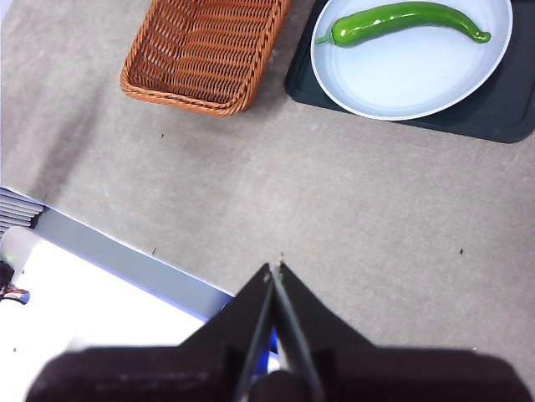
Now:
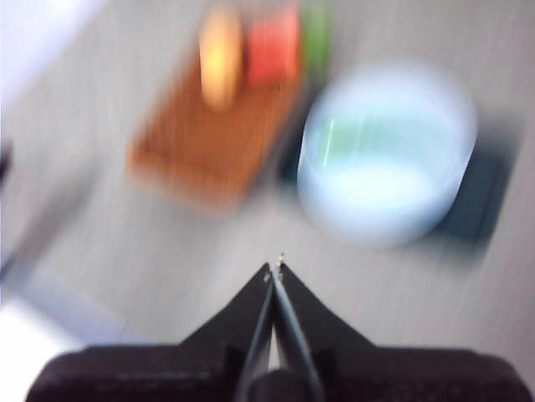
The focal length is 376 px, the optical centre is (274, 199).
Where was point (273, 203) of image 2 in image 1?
[286, 113]
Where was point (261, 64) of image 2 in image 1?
out of view
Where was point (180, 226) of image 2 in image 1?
[190, 150]
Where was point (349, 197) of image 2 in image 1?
[371, 95]
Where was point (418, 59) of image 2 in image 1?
out of view
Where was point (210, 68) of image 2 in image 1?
out of view
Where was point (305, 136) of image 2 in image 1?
[314, 29]
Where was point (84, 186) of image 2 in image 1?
[88, 118]
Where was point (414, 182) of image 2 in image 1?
[446, 68]
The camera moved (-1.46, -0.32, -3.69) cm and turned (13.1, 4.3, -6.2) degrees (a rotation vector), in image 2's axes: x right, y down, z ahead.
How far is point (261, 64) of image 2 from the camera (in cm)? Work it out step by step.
In image 1: out of view, so can't triangulate
Depth ~ 58.6 cm
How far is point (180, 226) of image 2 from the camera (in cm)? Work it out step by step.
In image 1: (190, 150)
Lens distortion: small
Without the rotation = (190, 150) rotated by (-13.1, -4.3, 6.2) degrees = (162, 226)
Disparity in x = 162 - 180 = -18 px
Pixels from centre = 162 - 274 = -112 px
Depth = (focal length * move right - pixels from centre * move ahead) / disparity = (376 * (-1.46) - (-112) * (-3.69)) / (-18) = (-548.96 - 413.28) / (-18) = -962.24 / (-18) = 53.5 cm
